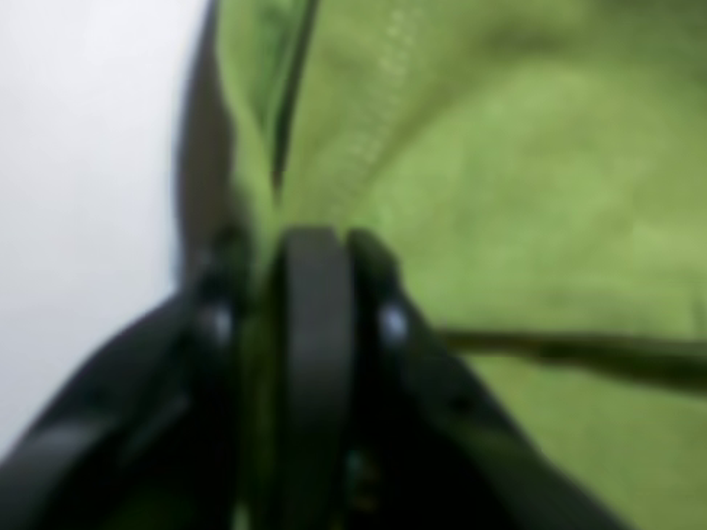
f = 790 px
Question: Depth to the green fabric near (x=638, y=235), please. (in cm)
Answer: About 15.6 cm.

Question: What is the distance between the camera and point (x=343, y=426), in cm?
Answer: About 10.1 cm.

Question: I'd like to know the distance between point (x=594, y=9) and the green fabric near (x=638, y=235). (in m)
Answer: About 0.043 m.

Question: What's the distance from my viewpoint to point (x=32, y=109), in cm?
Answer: About 12.2 cm.

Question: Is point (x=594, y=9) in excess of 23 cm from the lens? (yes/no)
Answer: No.

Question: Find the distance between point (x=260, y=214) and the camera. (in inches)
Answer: About 4.7 in.

